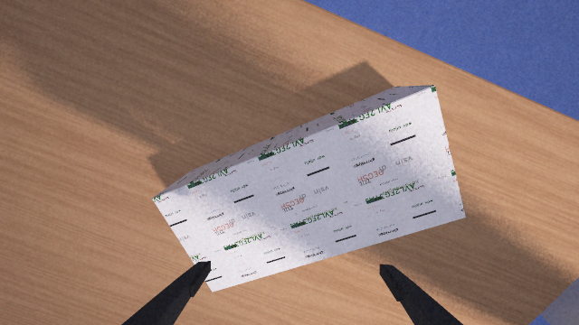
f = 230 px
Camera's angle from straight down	18°
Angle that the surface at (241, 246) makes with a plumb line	90°
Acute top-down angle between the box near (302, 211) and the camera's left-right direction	23°
